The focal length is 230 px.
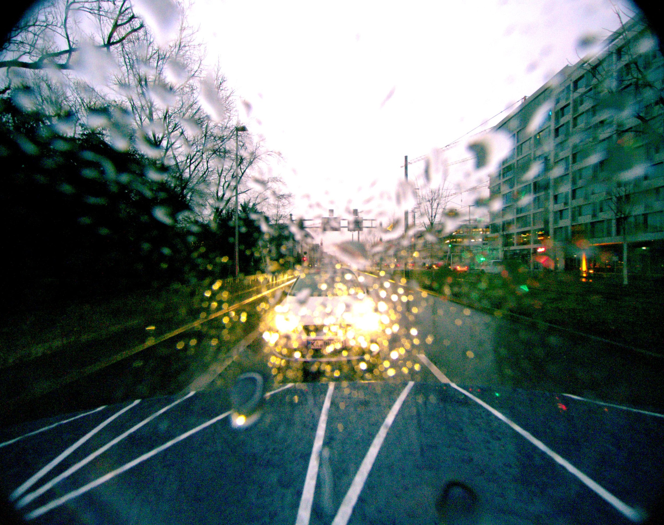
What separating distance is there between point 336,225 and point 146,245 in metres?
22.9

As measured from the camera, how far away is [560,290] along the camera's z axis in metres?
11.2

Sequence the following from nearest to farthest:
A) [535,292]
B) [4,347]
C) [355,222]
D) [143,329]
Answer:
[4,347] < [143,329] < [535,292] < [355,222]

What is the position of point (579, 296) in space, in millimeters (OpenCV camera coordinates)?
(9813, 1265, 9293)

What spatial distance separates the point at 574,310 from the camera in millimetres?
7021

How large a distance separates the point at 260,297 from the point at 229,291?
58.9 inches

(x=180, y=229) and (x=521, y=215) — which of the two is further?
(x=521, y=215)

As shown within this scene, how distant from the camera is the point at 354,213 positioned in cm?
2903

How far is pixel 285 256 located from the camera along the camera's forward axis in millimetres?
33409

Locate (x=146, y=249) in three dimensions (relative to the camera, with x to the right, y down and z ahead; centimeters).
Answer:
(-604, -51, 755)

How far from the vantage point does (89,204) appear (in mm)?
7552

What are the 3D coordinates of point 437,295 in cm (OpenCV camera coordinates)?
(461, 132, 1028)

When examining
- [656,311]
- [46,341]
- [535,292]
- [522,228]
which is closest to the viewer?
[46,341]

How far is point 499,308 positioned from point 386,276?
51.0 feet

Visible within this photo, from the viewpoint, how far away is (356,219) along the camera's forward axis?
28.6 metres

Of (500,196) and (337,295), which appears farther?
(500,196)

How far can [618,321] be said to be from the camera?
5653mm

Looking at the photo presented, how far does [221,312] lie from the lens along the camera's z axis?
7.89m

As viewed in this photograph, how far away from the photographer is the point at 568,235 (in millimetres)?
37607

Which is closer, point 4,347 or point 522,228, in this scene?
point 4,347

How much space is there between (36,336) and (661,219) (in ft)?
159

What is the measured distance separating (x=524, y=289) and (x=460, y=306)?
6756 millimetres

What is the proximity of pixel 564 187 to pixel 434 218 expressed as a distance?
41.4 metres
